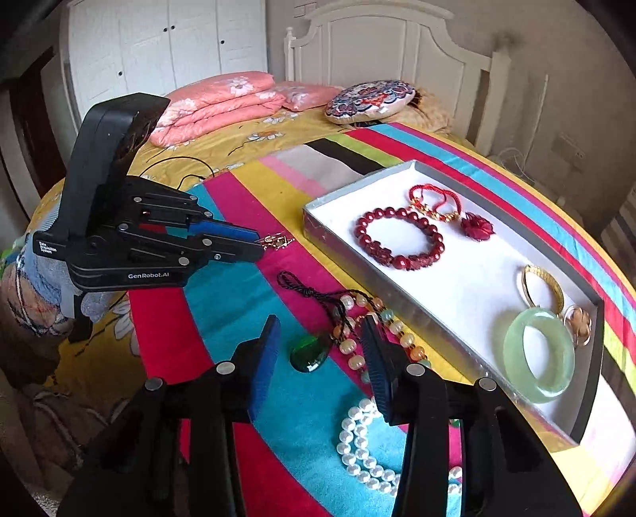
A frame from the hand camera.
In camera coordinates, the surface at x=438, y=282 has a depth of 179 mm.
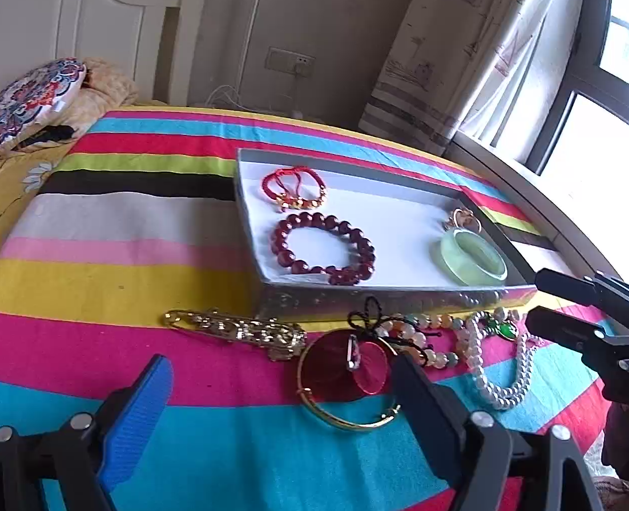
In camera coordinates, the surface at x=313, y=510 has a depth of 98 mm.
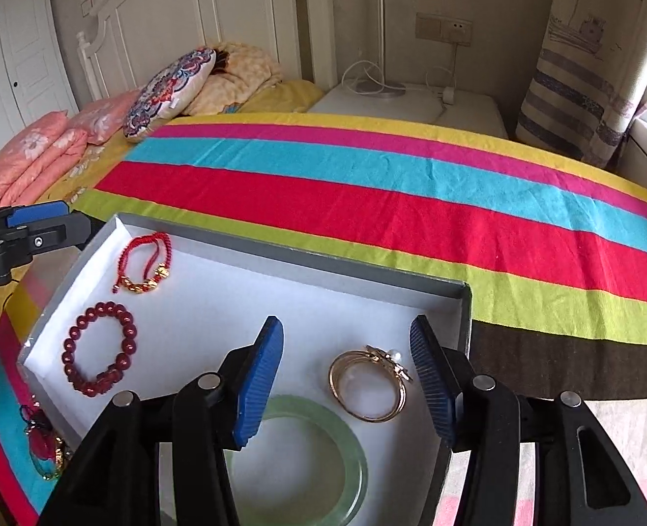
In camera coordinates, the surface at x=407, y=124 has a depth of 331 mm.
